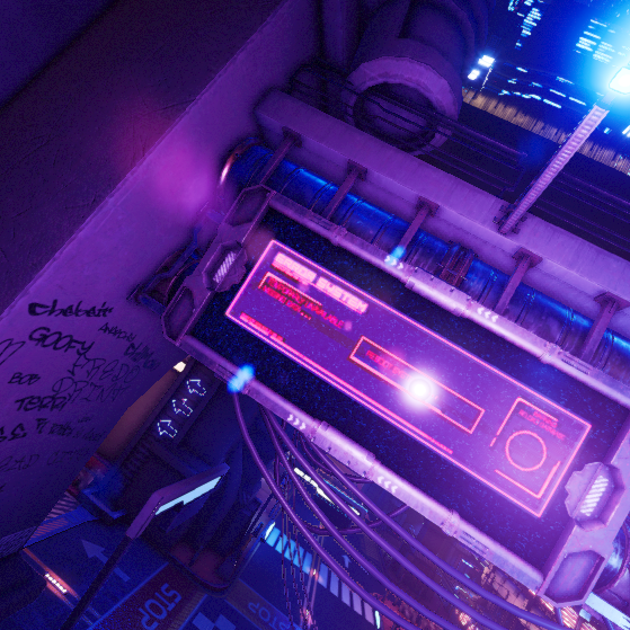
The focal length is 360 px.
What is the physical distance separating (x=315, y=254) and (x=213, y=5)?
4.96 metres

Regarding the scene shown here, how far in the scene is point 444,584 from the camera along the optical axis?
48678 millimetres

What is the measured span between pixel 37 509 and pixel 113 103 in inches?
341

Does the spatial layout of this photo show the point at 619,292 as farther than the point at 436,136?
No

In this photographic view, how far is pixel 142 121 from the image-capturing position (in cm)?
590

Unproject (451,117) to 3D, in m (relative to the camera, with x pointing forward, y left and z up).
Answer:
(7.40, -2.88, 4.16)

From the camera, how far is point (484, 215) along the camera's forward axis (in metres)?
6.24

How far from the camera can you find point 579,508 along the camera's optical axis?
490 cm

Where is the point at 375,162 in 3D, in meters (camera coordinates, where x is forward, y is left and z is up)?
(6.68, -1.16, 2.87)

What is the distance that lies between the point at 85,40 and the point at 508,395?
9.30 m

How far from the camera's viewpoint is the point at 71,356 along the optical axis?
6700mm

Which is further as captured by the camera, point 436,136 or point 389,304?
point 436,136

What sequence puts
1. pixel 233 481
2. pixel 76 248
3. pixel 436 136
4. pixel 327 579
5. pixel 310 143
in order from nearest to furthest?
pixel 76 248, pixel 310 143, pixel 436 136, pixel 233 481, pixel 327 579

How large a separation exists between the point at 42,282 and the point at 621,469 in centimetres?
852

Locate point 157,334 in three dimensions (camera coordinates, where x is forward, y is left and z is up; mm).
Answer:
(8669, 3698, -440)

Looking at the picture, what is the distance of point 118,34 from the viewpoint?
6452 mm

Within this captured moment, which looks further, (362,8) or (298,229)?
(362,8)

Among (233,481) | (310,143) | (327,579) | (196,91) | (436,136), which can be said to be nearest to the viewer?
(196,91)

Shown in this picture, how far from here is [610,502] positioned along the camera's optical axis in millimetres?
4811

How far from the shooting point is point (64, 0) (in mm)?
6081

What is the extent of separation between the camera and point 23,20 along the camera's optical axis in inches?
228

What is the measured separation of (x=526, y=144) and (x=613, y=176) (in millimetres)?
17458

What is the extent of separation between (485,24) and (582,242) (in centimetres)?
536
